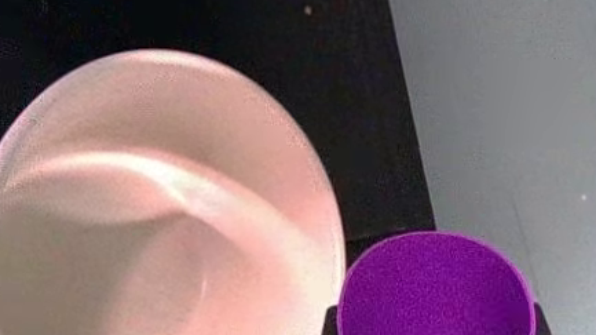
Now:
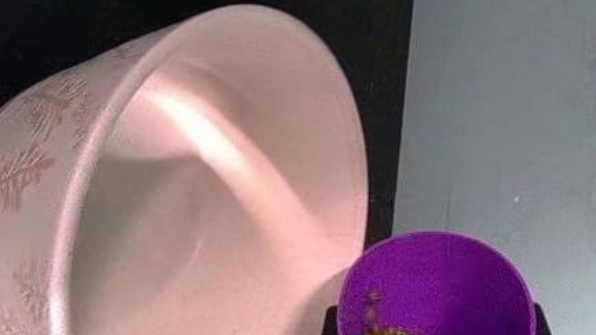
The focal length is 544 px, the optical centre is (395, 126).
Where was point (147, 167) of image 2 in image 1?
[133, 230]
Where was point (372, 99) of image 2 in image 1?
[375, 133]
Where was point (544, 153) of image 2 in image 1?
[595, 142]
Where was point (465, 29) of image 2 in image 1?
[480, 51]
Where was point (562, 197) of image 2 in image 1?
out of view
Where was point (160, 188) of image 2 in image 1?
[151, 246]
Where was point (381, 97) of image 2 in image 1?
[386, 129]
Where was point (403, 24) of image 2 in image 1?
[390, 57]
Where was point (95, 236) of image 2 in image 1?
[93, 297]
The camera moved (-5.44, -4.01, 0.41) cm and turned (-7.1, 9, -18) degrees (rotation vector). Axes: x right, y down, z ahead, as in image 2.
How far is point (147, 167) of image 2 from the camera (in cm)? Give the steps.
In image 1: (133, 230)
Lens distortion: small
With the camera's turn undone = (133, 230) rotated by (7.1, -9, 18) degrees = (11, 62)
Shift in x = 11 - 147 = -136 px
Pixels from centre = 11 - 395 = -384 px
Depth = (focal length · move right - pixels from centre · move ahead) / shift = (544 · (-5.44) - (-384) · 0.41) / (-136) = (-2959.36 - (-157.44)) / (-136) = -2801.92 / (-136) = 20.6 cm
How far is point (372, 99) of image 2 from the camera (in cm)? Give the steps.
In image 1: (375, 133)
Lens distortion: small
With the camera's turn undone = (375, 133) rotated by (7.1, -9, 18) degrees = (299, 46)
Shift in x = 299 - 372 = -73 px
Pixels from centre = 299 - 395 = -96 px
Depth = (focal length · move right - pixels from centre · move ahead) / shift = (544 · (-5.44) - (-96) · 0.41) / (-73) = (-2959.36 - (-39.36)) / (-73) = -2920 / (-73) = 40.0 cm
